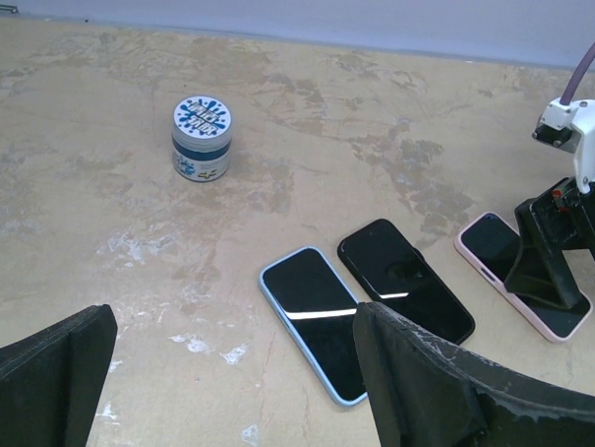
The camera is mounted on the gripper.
Along the approach direction, how far must the gripper still advance to reach the pink phone case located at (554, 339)?
Answer: The pink phone case: 13.5cm.
Which way is the pink phone case, left or right of the gripper jaws?
Answer: Right.
